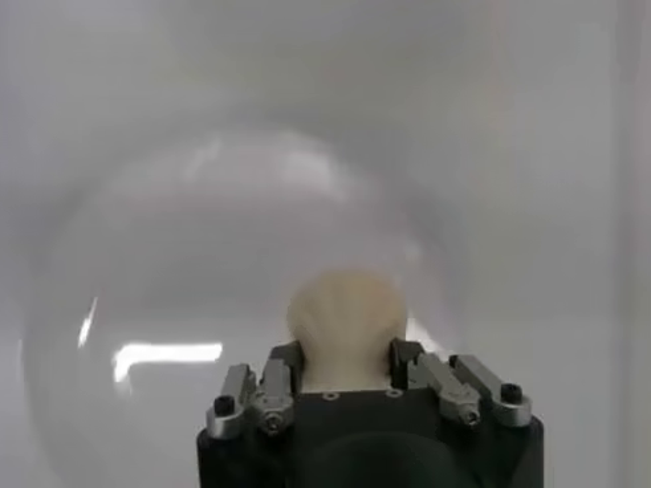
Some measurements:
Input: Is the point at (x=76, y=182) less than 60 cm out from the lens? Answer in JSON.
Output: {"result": true}
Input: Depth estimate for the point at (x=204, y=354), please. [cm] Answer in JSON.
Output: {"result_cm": 35.1}
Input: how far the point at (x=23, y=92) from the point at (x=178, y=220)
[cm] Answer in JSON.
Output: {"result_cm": 15.4}
